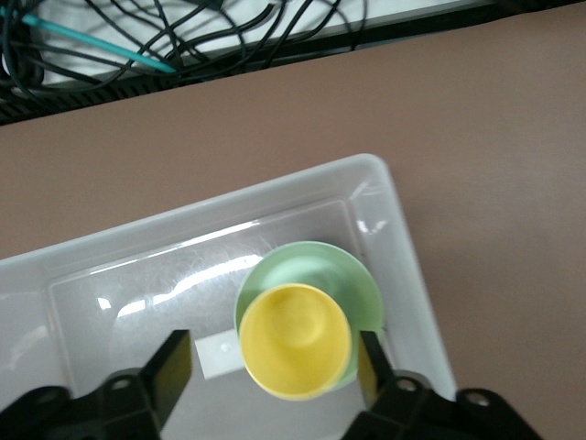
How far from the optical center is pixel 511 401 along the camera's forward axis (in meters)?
0.325

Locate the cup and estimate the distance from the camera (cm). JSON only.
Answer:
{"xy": [295, 342], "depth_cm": 29.5}

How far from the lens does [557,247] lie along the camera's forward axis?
1.104ft

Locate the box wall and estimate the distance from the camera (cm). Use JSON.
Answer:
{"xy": [403, 266], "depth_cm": 25.0}

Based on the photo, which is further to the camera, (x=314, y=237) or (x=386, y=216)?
(x=314, y=237)

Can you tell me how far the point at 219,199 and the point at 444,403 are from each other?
174mm

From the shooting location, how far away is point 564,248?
0.336 m

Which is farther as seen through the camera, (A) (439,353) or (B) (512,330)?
(B) (512,330)

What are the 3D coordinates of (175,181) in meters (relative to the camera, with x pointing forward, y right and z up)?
(0.338, -0.115, 0.041)

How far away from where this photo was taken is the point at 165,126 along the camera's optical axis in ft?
1.122

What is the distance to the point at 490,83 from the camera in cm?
34.9

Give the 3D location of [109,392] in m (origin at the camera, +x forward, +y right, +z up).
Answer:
(0.107, -0.057, -0.051)

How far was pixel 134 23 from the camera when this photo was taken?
0.352 metres

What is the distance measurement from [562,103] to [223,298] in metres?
0.381

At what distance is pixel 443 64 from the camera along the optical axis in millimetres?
351

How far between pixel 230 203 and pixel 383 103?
193 millimetres

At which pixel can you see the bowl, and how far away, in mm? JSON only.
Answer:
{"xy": [311, 266], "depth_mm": 330}

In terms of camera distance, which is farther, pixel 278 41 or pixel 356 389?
pixel 278 41

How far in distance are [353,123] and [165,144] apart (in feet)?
0.601

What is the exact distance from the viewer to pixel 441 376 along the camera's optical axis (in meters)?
0.237
